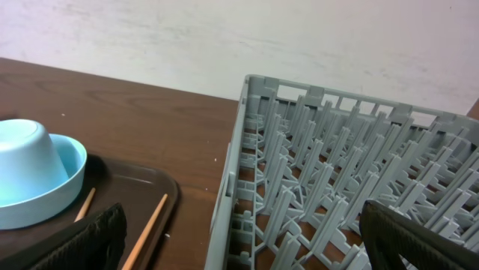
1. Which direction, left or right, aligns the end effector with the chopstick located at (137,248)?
That's left.
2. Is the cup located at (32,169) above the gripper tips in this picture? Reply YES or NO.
YES.
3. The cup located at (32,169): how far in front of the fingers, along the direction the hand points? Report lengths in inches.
Still 4.9 in.
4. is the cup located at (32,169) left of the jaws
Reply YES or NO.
YES
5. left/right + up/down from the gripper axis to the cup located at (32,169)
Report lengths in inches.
Shift 7.9 in left and 2.2 in down.
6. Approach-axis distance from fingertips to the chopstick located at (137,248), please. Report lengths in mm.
About 100 mm.
